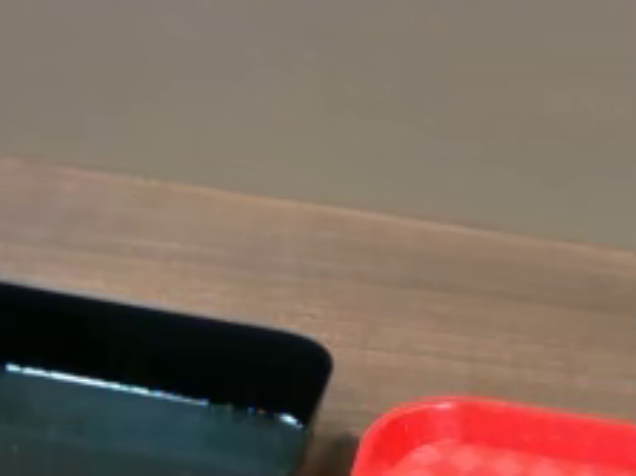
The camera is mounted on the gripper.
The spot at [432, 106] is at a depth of 58.9 centimetres.
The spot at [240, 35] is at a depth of 59.0 centimetres.
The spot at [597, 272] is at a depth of 56.7 centimetres.
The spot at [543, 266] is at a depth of 57.0 centimetres.
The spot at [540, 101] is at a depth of 57.5 centimetres.
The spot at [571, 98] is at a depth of 57.1 centimetres.
